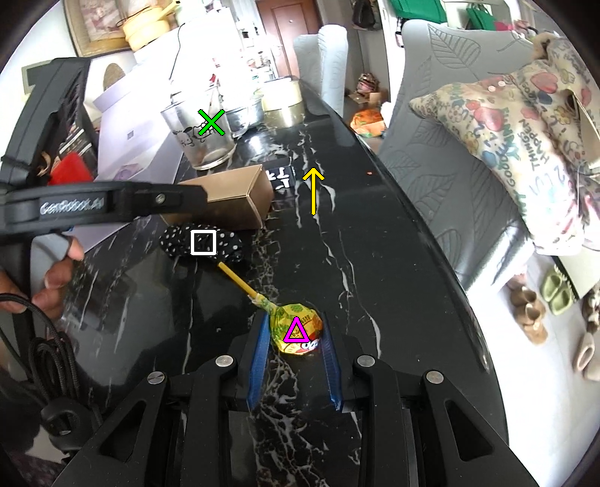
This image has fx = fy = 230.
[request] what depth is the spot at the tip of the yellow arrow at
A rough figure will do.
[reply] 233 millimeters.
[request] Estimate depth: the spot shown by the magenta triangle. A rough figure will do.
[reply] 106 millimeters.
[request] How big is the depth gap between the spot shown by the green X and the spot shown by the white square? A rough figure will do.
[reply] 79 millimeters.
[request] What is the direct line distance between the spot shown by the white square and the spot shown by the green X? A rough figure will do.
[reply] 183 millimeters.
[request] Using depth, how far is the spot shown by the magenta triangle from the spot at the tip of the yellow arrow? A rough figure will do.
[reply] 181 millimeters.
